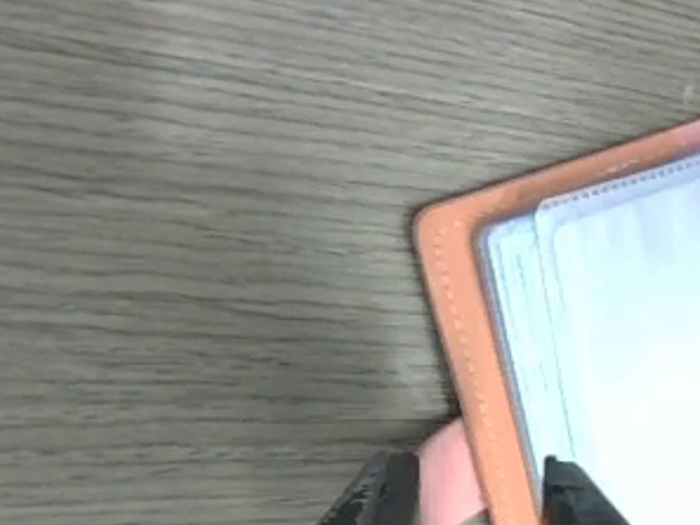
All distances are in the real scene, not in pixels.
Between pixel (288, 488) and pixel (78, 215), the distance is 6.1 centimetres.
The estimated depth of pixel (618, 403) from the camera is 18.1 centimetres.
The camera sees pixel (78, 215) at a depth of 15.8 centimetres.
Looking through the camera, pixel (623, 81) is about 18.1 centimetres away.
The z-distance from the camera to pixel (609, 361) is 17.9 centimetres.
